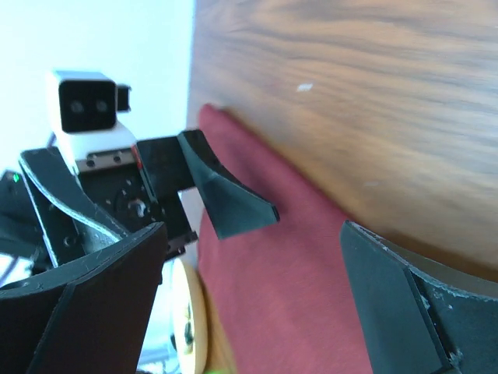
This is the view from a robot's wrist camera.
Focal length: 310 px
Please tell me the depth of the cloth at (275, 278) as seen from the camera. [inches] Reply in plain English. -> Measured from the camera, the cloth is 9.6 in away.
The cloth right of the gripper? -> Yes.
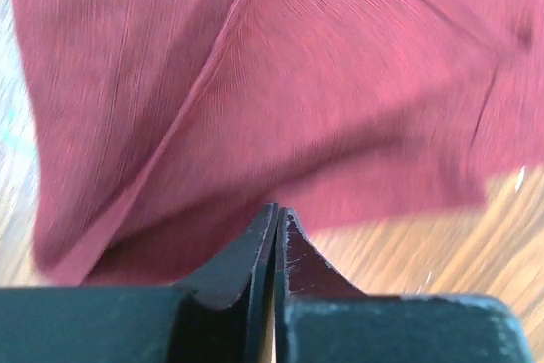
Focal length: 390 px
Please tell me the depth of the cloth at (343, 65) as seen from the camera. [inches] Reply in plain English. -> Measured from the camera, the cloth is 6.4 in away.
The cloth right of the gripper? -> Yes.
